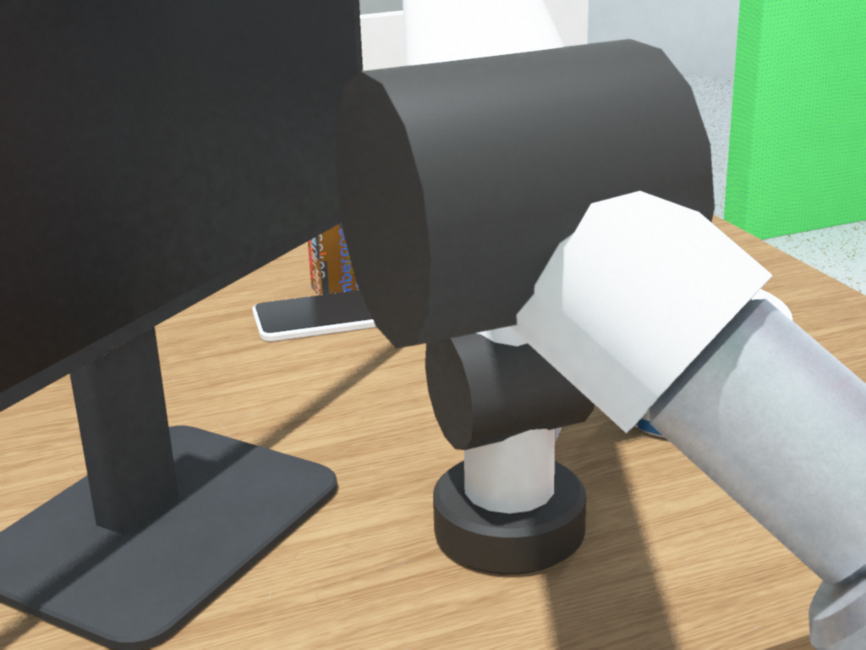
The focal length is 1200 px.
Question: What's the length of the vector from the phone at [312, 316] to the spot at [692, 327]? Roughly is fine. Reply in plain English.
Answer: Best guess: 834 millimeters.

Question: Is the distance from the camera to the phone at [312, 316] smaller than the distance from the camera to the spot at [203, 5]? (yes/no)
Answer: no

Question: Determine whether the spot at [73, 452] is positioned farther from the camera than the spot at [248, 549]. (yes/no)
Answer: yes

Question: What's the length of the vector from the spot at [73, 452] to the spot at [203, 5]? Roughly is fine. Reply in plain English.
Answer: Looks like 366 millimeters.

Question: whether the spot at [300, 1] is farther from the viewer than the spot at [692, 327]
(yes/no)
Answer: yes

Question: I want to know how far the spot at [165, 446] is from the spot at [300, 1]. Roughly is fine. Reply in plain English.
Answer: Best guess: 324 millimeters.

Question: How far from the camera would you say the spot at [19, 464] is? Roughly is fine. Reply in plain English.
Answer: Close to 909 millimeters.

